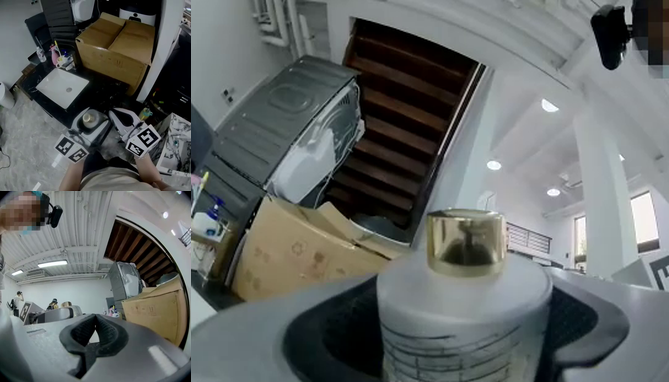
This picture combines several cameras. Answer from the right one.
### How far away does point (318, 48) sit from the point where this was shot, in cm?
177.5 centimetres

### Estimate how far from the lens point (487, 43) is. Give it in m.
1.148 metres

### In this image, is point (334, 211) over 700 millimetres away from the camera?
yes

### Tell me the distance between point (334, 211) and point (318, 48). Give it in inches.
85.8 inches

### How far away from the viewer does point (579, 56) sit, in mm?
955 millimetres

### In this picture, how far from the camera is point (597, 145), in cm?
98.8 centimetres

